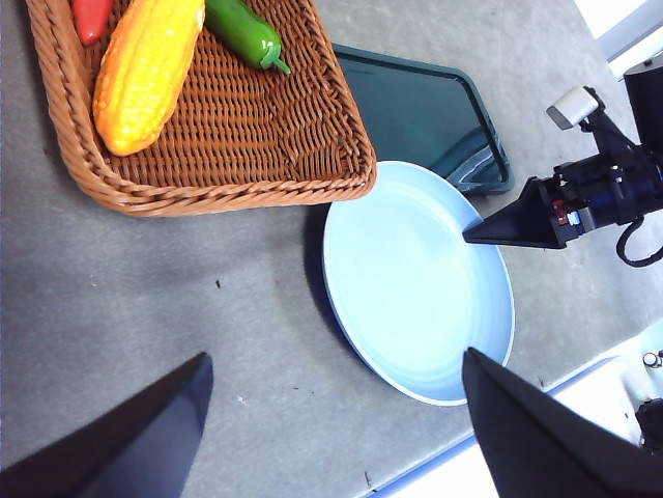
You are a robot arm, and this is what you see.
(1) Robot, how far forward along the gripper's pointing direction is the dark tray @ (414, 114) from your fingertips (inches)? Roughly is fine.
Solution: 16 in
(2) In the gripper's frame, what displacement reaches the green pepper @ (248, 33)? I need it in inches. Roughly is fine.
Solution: Left 3 in, up 4 in, forward 11 in
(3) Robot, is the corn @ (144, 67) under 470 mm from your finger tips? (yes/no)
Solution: Yes
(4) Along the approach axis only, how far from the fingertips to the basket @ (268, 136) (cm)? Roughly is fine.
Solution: 26 cm
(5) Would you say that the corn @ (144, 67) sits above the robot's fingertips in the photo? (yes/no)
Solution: Yes
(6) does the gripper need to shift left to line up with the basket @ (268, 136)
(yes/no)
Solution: Yes
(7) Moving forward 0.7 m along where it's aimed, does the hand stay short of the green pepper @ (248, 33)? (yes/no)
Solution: No
